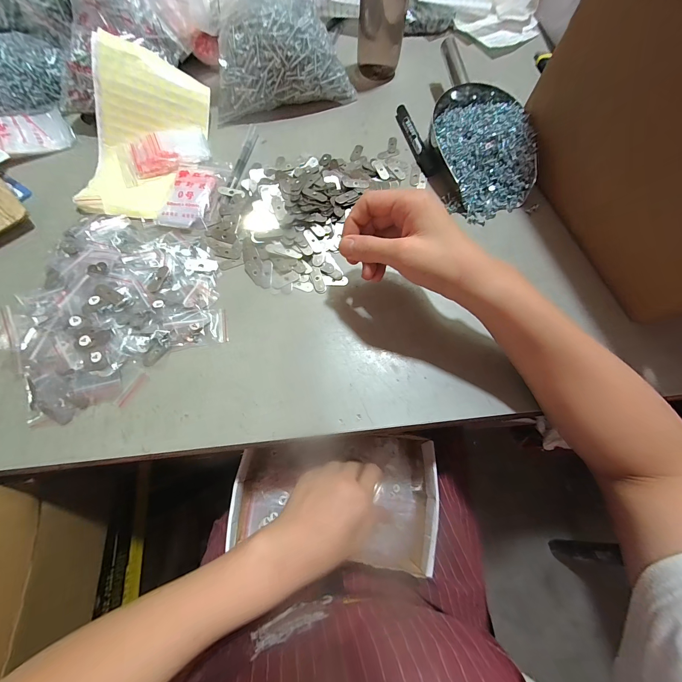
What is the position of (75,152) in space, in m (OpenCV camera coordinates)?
(-0.364, -0.258, 0.399)

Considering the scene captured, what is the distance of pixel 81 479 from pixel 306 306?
366mm

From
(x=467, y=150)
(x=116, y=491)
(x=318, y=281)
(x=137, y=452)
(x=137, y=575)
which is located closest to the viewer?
(x=137, y=452)

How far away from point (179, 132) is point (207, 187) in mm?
107

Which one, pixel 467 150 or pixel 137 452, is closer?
pixel 137 452

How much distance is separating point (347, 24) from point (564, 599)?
151.0 centimetres

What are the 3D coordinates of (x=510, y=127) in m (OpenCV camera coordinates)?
(0.213, -0.268, 0.367)

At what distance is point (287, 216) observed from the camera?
339mm

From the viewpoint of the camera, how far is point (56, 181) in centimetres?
38.1

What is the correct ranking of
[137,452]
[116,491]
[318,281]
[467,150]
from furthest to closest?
[116,491] > [467,150] > [318,281] > [137,452]

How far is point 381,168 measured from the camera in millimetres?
391

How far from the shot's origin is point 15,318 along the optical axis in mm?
277

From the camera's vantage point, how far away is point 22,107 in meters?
0.390

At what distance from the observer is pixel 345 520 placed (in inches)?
10.80

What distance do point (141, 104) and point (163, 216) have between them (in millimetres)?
164

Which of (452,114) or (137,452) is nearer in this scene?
(137,452)

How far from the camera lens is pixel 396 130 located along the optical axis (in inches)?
16.72

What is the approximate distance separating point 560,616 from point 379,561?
0.912 m

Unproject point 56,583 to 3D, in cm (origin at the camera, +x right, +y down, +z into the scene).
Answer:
(-31.1, 26.5, 31.8)

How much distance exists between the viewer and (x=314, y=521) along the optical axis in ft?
0.882

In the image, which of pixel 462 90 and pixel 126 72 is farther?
pixel 462 90

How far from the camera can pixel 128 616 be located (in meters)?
0.235

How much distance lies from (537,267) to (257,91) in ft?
1.420
